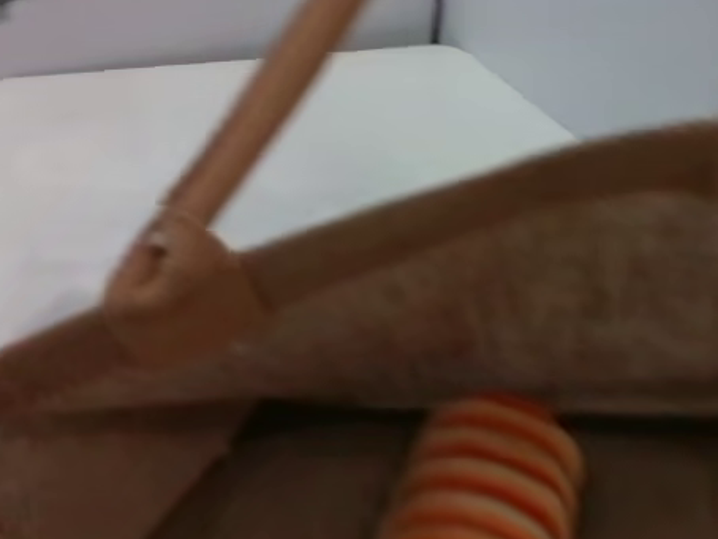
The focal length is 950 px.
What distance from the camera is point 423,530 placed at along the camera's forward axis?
307 millimetres

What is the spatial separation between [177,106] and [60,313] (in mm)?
255

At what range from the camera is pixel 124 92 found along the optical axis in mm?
703

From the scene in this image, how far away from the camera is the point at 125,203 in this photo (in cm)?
56.9

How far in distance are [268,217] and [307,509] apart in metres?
0.25

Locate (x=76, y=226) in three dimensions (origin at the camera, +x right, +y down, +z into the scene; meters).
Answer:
(-0.155, -0.024, 0.543)

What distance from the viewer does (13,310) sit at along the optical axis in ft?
1.55

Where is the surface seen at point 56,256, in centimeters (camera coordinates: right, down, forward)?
(-15.8, -0.7, 51.6)

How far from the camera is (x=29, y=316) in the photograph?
1.543ft

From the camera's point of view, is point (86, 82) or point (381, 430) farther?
point (86, 82)

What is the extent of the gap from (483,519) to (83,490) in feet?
0.41

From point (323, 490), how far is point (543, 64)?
1.505 ft

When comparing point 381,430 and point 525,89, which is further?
point 525,89

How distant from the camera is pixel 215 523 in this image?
34.5cm

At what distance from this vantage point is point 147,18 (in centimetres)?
76.4

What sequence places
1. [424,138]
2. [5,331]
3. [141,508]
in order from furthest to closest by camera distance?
[424,138] > [5,331] > [141,508]

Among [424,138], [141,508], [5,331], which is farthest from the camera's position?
[424,138]

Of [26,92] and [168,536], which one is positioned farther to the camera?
[26,92]

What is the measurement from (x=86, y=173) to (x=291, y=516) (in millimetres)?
321

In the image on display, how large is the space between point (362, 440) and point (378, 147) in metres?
0.31

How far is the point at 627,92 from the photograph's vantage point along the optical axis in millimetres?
629

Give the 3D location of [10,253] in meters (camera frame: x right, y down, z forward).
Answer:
(-0.181, -0.009, 0.515)

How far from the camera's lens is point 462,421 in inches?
13.11
